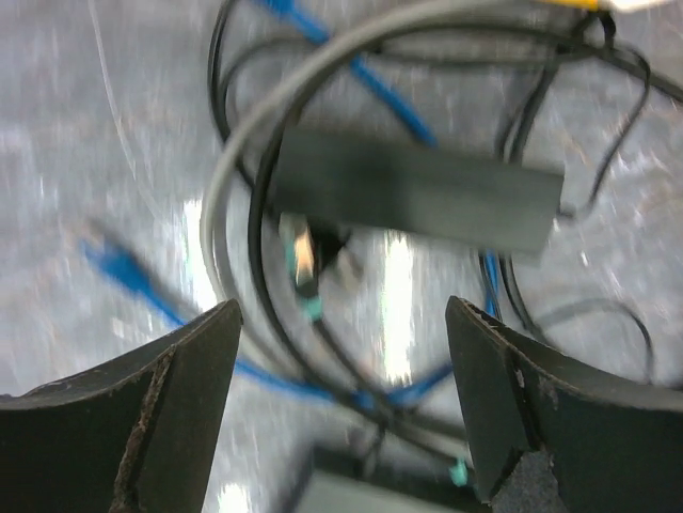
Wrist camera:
1. Move the plug located at (110, 262), not the camera: which way, horizontally, gets it centred in the image?
right
2. For the plug located at (110, 262) to end up at the black power brick located at (416, 195), does it shift right or left?
right
3. Is the gripper's fingertip position past the plug located at (110, 262) after moving 0.06 m forward? (yes/no)
Yes.
